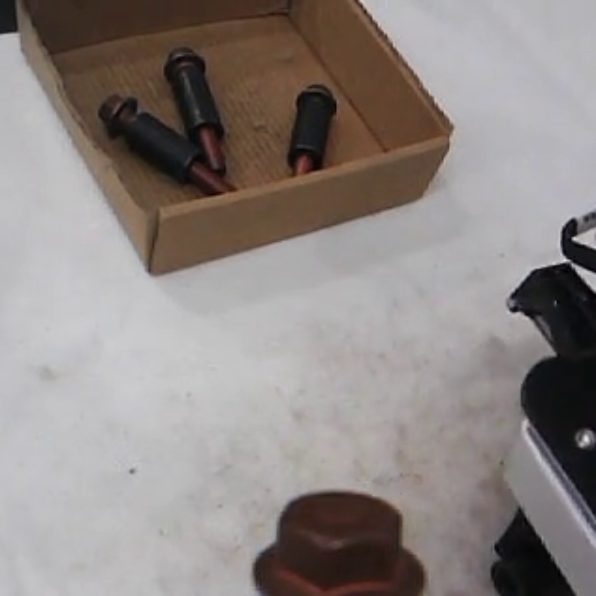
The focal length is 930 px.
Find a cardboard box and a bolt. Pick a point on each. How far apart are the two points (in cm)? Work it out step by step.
Cardboard box: at (89, 47), depth ≈ 47.3 cm
Bolt: at (339, 563), depth ≈ 10.4 cm
Difference in the image plane ≈ 23.2 cm
Depth difference = 47.3 - 10.4 = 36.9 cm
Distance = √(difference in the image plane² + depth difference²) = √(23.2² + 36.9²) = 43.6 cm
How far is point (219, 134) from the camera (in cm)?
45.0
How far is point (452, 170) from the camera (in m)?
0.489
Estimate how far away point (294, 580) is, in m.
0.107
